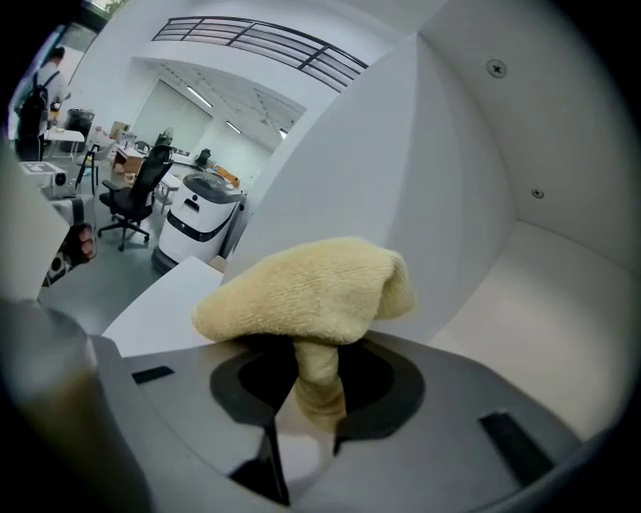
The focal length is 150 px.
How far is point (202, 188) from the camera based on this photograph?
0.996 metres

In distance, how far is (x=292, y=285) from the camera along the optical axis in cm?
6.1

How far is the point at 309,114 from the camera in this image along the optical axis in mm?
1452

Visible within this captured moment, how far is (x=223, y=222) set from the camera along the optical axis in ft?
4.177

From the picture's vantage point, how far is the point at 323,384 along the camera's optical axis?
0.076 m

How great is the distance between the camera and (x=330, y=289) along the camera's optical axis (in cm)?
6.1

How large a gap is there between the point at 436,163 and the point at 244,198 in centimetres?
183.7

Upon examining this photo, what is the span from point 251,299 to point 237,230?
183.9 cm

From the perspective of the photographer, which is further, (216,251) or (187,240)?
(216,251)

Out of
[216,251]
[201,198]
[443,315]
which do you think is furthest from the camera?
[216,251]

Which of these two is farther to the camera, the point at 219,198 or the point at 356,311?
the point at 219,198

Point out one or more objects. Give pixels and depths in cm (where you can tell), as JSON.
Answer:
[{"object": "compartment floor", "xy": [521, 302]}, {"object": "divider", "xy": [330, 170]}, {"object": "cloth", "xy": [306, 296], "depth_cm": 6.0}]

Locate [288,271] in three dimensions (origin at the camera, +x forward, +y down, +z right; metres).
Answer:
(0.064, 0.008, -0.014)

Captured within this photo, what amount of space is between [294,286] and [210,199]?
4.634ft

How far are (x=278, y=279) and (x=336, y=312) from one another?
0.028 meters

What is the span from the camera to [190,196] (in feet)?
3.150

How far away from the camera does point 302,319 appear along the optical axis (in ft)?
0.193

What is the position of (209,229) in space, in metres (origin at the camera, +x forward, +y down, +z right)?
(1.163, -0.207, -0.997)
